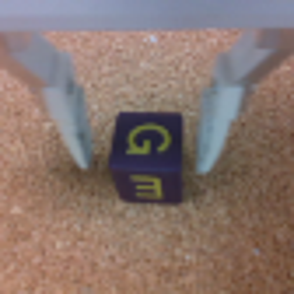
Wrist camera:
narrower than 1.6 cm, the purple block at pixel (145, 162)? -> No
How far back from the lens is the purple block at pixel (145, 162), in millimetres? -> Approx. 165 mm
